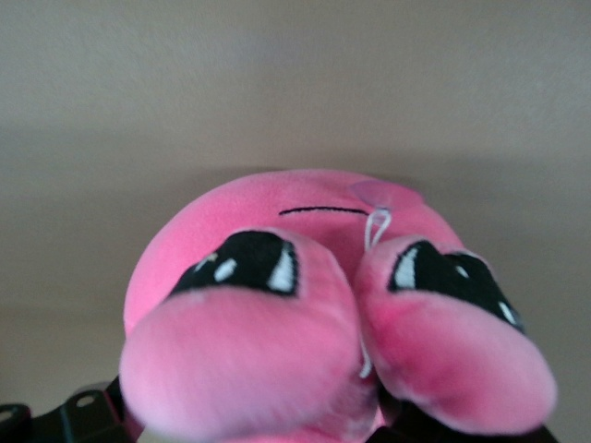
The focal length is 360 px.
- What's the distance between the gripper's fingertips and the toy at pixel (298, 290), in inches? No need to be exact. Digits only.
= 3
